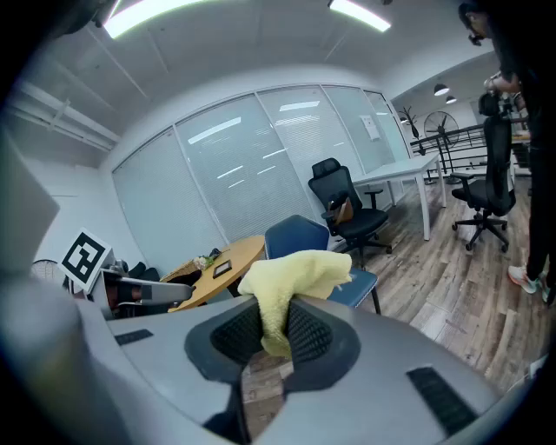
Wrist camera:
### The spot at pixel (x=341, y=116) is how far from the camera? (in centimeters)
154.4 cm.

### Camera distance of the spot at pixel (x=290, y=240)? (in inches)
31.2 in.

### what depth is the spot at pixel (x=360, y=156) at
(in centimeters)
167.7 cm.

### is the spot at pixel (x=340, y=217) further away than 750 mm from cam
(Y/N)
Y.

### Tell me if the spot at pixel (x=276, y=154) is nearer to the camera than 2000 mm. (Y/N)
Y.

